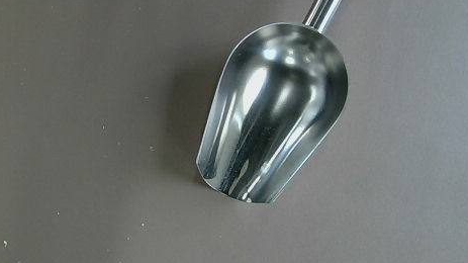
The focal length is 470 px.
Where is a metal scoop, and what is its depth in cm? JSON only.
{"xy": [280, 98], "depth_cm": 37.5}
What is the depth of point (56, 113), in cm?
39.3
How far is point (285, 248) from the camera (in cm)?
38.7
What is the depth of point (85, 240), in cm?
38.4
